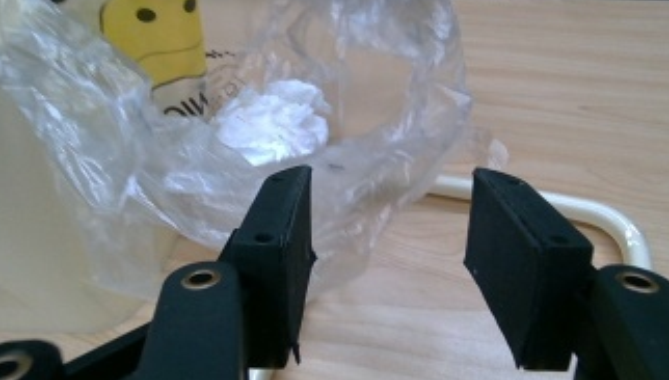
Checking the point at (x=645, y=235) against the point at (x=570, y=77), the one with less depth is the point at (x=645, y=235).
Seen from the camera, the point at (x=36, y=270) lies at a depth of 203 millimeters.
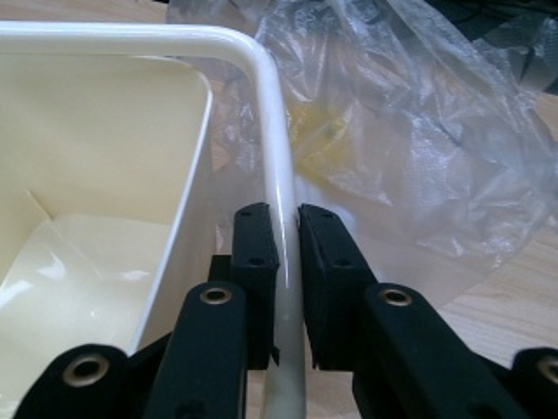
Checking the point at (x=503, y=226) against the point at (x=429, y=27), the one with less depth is the point at (x=429, y=27).
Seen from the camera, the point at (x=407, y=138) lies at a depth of 146 millimeters.
